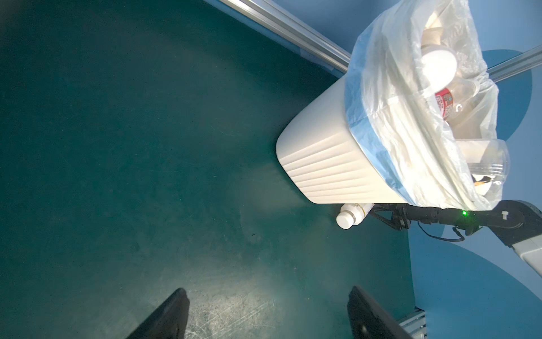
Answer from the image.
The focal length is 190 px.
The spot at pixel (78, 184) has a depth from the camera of two hundred sixty-five millimetres.
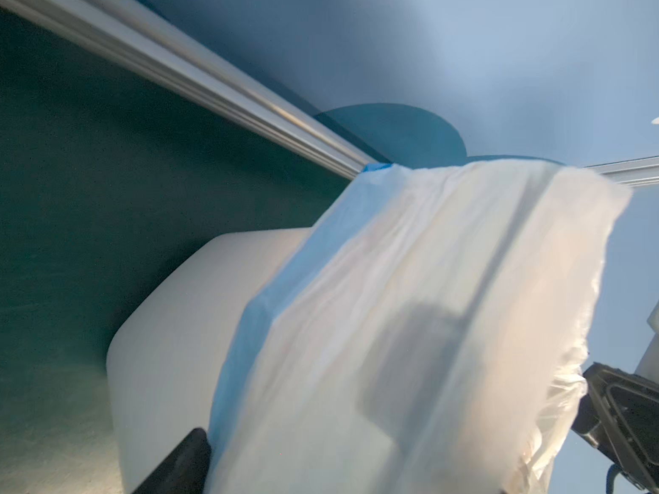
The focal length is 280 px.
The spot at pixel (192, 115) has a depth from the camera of three hundred five millimetres.
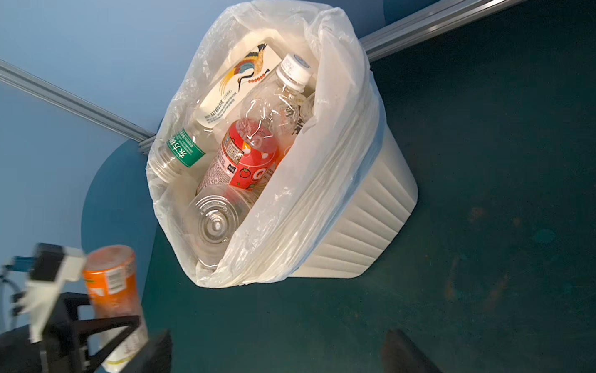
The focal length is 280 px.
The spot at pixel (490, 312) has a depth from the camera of three hundred sixty-four millimetres.
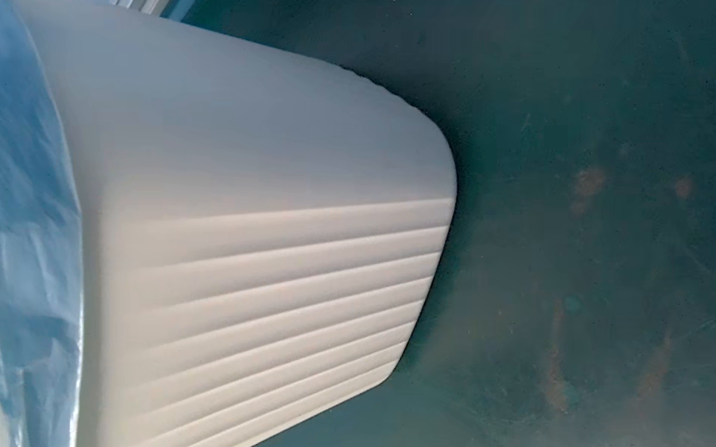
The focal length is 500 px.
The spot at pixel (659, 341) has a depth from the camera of two hundred twenty-seven millimetres.
